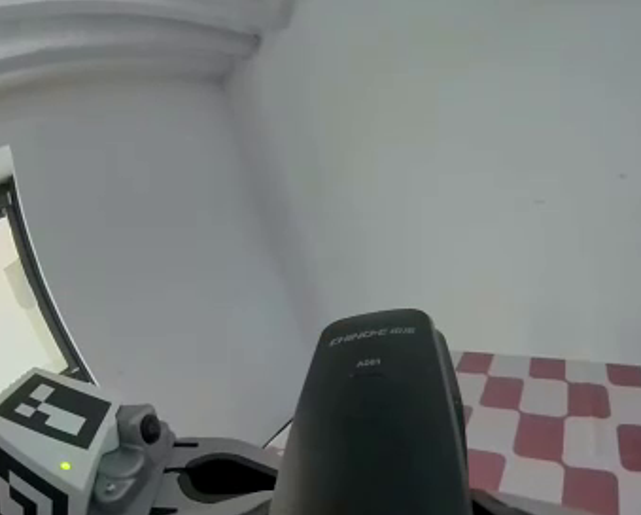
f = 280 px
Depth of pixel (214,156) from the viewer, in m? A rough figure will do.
roughly 1.5 m
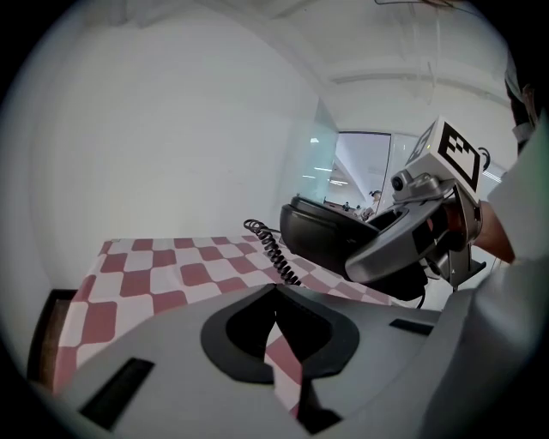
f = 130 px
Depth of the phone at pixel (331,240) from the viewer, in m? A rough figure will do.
roughly 0.1 m
